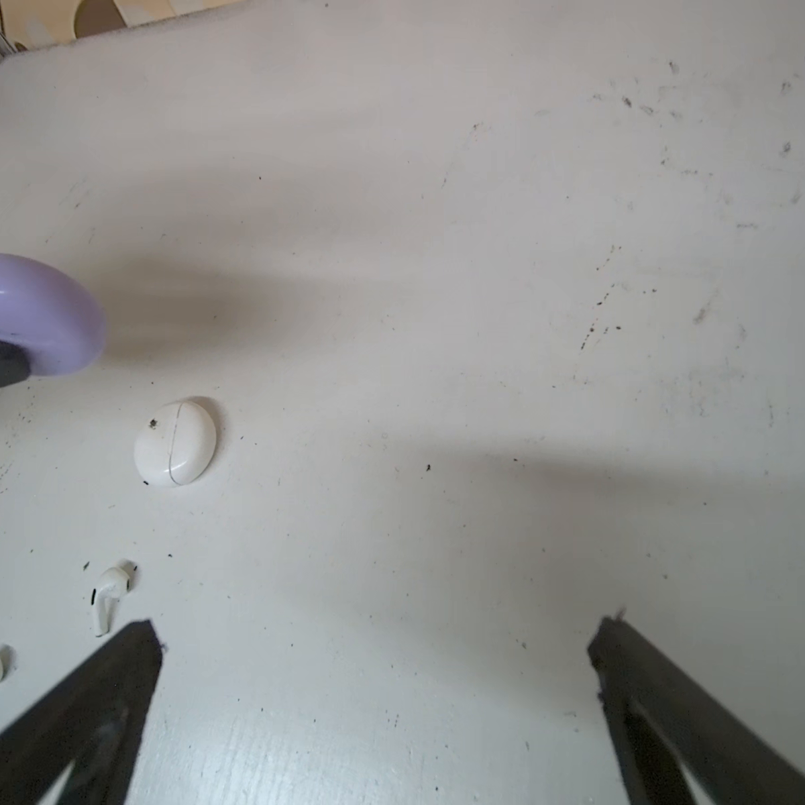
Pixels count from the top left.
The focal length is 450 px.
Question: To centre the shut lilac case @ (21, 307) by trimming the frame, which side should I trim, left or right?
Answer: Right.

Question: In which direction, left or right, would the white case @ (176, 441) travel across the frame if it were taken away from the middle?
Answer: Left.

